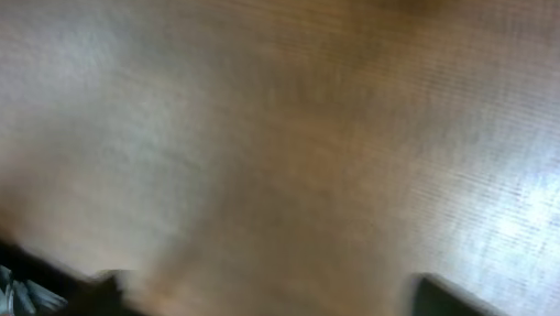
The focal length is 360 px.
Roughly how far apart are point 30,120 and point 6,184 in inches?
4.11

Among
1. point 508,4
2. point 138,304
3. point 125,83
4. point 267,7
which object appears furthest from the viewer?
point 138,304

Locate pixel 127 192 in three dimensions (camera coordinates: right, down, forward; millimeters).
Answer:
(-99, 22, 226)

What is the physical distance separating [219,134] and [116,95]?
0.202ft

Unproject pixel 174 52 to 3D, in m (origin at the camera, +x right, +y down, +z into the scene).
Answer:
(-0.046, -0.046, 0.154)

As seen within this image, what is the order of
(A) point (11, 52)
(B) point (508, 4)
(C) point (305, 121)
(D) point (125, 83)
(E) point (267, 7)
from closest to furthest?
(B) point (508, 4)
(E) point (267, 7)
(C) point (305, 121)
(D) point (125, 83)
(A) point (11, 52)

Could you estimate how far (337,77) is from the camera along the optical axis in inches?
5.24

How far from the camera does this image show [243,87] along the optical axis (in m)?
0.15

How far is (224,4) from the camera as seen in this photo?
13.4cm

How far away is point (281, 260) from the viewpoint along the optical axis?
20.4 cm

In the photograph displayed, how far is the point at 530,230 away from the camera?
0.14 metres

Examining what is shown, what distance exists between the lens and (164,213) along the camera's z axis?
22.2 cm

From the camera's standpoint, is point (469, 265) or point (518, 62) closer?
point (518, 62)

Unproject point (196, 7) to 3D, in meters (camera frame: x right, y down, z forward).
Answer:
(-0.033, -0.059, 0.139)

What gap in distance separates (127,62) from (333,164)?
0.356 feet

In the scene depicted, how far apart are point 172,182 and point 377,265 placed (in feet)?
0.39

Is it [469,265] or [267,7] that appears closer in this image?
[267,7]

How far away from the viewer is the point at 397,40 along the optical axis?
0.12 m

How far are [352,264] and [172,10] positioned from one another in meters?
0.15

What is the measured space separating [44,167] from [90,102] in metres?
0.10

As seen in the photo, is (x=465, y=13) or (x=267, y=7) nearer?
(x=465, y=13)

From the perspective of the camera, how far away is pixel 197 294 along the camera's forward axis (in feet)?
0.86

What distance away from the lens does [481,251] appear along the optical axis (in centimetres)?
15.1
